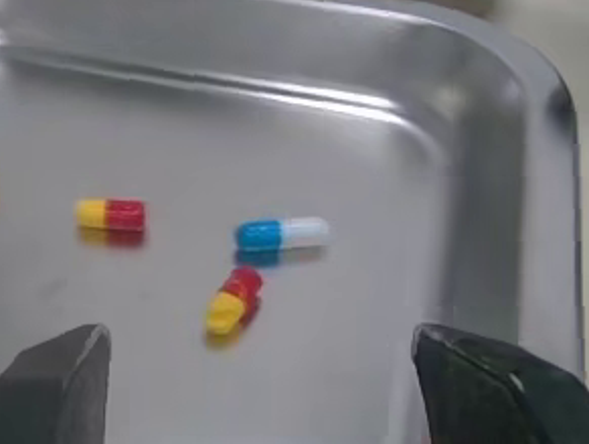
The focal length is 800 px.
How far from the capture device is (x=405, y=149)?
0.227 meters

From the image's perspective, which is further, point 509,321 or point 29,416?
point 509,321

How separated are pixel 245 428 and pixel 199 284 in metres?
0.041

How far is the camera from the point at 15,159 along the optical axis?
219 millimetres

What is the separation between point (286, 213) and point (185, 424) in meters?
0.068

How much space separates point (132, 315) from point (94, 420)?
0.278ft

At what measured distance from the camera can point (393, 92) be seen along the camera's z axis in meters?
0.238

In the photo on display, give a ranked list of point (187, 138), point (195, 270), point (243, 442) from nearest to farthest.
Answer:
point (243, 442)
point (195, 270)
point (187, 138)

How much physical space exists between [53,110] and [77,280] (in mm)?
71

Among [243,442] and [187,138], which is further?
[187,138]

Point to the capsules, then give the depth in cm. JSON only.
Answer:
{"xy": [233, 299], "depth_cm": 17.9}

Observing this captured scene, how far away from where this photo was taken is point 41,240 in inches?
7.71

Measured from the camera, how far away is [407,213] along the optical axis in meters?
0.206

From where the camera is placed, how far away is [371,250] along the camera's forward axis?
0.197 meters

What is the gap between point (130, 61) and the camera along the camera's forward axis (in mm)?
255

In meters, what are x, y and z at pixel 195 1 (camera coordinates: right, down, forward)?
(-0.030, -0.067, 0.246)

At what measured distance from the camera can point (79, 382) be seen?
84 mm

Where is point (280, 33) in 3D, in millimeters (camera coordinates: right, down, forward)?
(-5, -56, 246)
